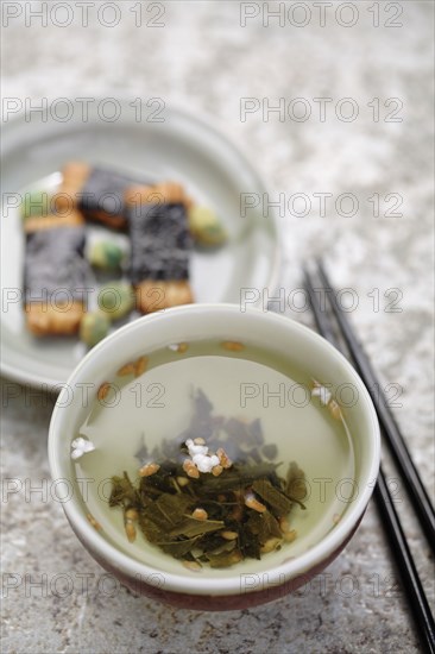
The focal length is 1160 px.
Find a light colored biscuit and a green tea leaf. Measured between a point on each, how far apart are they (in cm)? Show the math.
Light colored biscuit: at (157, 195), depth ≈ 45.1 cm
Green tea leaf: at (196, 527), depth ≈ 34.4 cm
Difference across the image ≈ 11.2 cm
Depth difference = 45.1 - 34.4 = 10.7 cm
Total distance = √(difference across the image² + depth difference²) = √(11.2² + 10.7²) = 15.5 cm
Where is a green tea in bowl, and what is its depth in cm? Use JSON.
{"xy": [216, 456], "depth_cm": 35.7}
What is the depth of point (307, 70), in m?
0.544
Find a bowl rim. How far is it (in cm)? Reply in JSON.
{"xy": [202, 579], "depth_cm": 31.8}
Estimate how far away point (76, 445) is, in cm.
34.9
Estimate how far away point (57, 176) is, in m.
0.466
